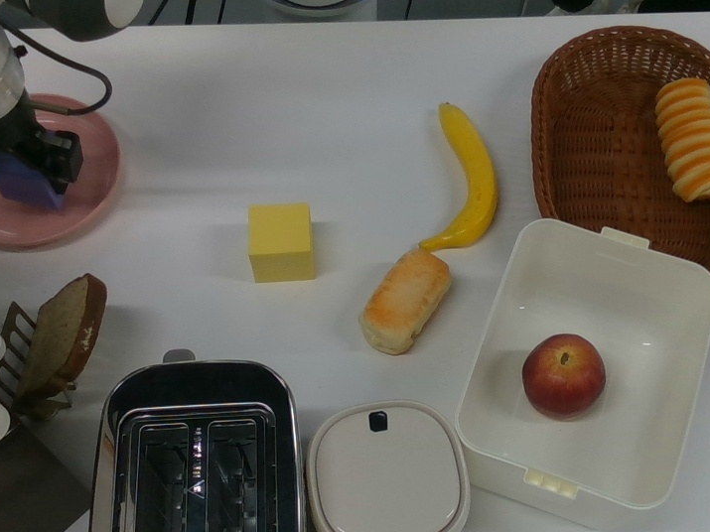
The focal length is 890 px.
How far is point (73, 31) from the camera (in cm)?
68.4
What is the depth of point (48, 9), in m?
0.67
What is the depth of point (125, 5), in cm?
68.3
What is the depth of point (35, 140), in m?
0.83
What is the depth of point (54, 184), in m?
0.91
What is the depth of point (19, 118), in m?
0.79
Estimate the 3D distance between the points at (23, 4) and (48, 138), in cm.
17.3
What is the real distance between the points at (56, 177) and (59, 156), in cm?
5.4
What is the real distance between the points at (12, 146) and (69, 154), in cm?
5.2
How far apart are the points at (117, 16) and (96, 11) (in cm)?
1.8
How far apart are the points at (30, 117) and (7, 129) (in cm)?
3.0
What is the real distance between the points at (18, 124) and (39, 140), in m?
0.04
